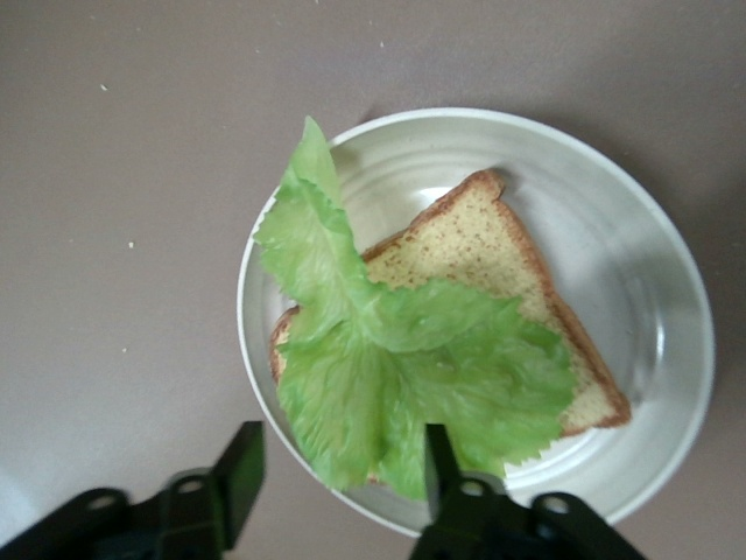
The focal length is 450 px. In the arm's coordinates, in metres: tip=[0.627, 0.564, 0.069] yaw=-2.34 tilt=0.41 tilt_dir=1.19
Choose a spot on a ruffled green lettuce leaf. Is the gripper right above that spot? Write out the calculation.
Ruffled green lettuce leaf: at (396, 362)
Spot straight below the gripper: (369, 414)
Error right in the image ≈ 0.010 m
Error up in the image ≈ 0.022 m
Image right, in the arm's axes = (cos(yaw), sin(yaw)) = (cos(-2.34), sin(-2.34)) = (-0.696, -0.718)
Image up, in the arm's axes = (-sin(yaw), cos(yaw)) = (0.718, -0.696)
Move = error right × image right + error up × image up = 0.010 × (-0.696, -0.718) + 0.022 × (0.718, -0.696) = (0.009, -0.022) m
New position = tip + move = (0.627, 0.564) + (0.009, -0.022) = (0.636, 0.542) m
Distance to move = √(0.009² + (-0.022)²) = 0.024 m
Lined up (within 0.02 m)? 0.024 ≥ 0.02, so no
